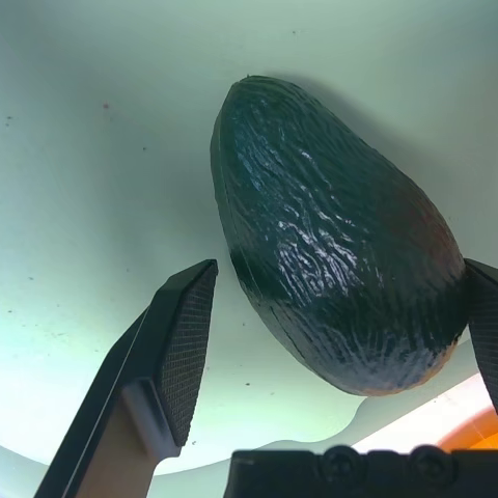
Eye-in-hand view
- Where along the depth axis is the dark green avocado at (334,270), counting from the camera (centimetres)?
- 9.7cm
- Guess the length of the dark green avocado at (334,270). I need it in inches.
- 3.4in
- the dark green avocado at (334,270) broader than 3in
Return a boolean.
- false
